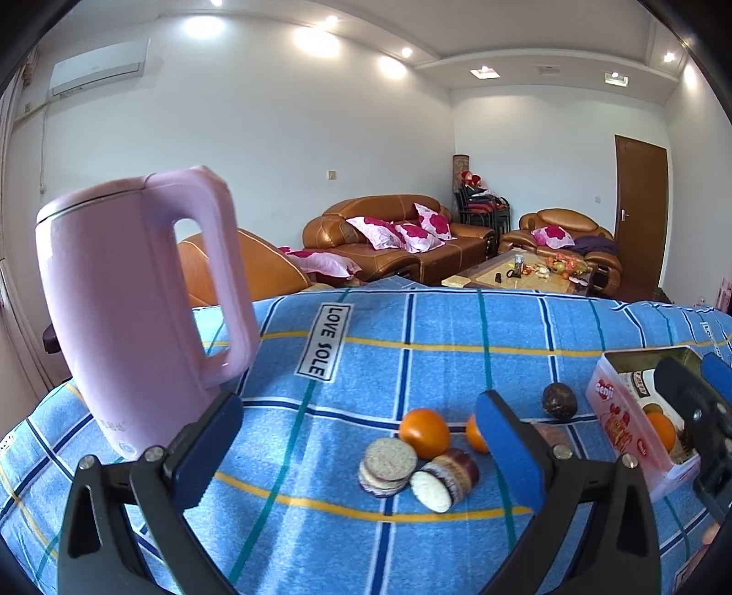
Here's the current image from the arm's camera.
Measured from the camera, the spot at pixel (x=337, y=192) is 2.544 m away.
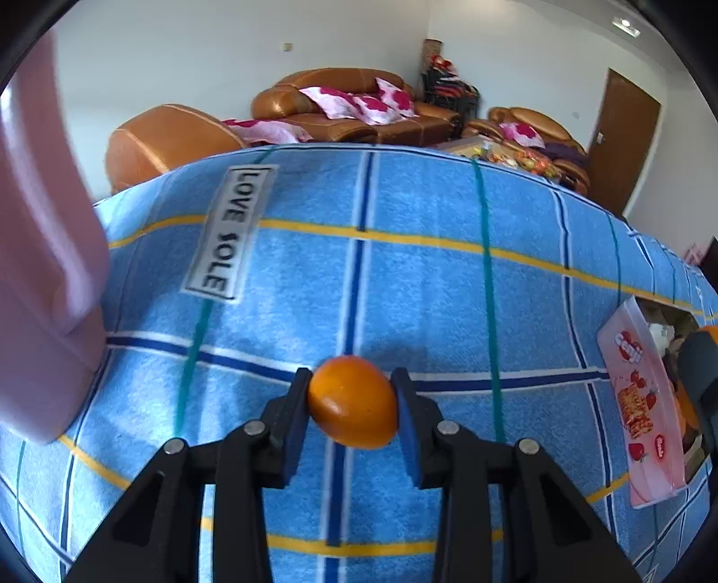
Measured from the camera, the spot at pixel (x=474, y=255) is 0.152 m away.
